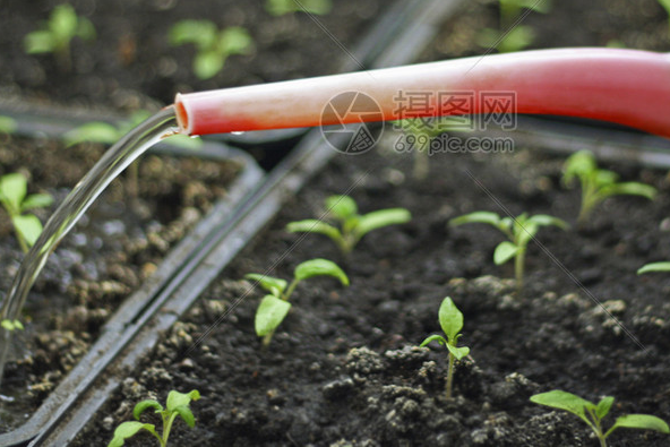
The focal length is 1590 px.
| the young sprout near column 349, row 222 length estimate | 4.8 cm |
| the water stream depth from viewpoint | 54.5 cm |
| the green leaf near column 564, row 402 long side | 2.1 cm |
